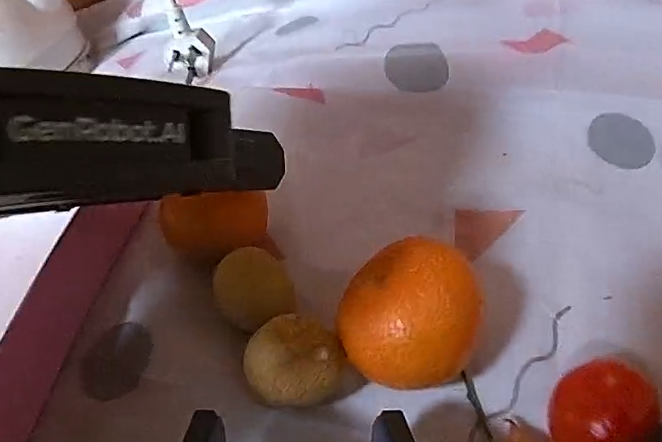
Tell me how wide the yellowish fruit is. Round it.
=> 0.03 m
Need depth of the table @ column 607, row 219 from the camera. Round it.
=> 0.16 m
depth of the yellowish fruit
Round it.
=> 0.13 m
